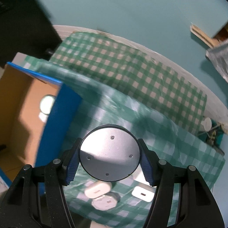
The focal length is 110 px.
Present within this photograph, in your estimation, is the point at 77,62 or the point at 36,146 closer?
the point at 36,146

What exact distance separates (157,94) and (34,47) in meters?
1.03

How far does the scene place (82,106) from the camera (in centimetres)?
25.2

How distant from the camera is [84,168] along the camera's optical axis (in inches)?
3.72

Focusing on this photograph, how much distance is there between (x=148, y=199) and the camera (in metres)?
0.17

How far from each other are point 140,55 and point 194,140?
568 millimetres

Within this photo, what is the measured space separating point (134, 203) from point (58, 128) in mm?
282

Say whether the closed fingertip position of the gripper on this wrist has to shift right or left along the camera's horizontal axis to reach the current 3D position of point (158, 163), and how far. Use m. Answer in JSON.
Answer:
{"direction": "right", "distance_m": 0.039}

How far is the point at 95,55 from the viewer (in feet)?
2.08

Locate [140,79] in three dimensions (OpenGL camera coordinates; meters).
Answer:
(0.151, 0.198, -0.592)

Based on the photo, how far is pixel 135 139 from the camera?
0.10 metres

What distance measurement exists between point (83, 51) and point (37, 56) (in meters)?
0.50

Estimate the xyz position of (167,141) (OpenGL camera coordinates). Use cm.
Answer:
(13.3, -6.9, -24.1)

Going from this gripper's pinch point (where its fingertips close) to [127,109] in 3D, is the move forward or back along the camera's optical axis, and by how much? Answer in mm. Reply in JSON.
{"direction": "forward", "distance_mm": 119}

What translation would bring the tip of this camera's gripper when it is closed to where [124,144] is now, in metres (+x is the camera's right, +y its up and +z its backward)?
(0.014, 0.008, 0.034)

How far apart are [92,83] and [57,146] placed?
173 mm

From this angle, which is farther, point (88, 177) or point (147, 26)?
point (147, 26)

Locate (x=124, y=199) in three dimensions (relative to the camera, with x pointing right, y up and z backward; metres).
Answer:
(0.032, -0.234, -0.228)

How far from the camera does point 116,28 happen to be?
1.680ft

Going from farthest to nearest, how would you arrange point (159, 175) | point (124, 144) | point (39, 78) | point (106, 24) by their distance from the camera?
point (106, 24)
point (39, 78)
point (124, 144)
point (159, 175)

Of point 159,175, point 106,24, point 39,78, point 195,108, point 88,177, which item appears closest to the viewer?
point 159,175

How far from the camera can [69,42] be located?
0.63m

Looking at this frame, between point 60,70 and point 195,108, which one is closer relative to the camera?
point 60,70

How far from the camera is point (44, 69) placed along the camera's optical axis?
0.26m

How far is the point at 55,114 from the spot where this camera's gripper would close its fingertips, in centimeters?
10.6

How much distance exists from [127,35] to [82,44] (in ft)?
1.06

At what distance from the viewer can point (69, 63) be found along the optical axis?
0.63 m
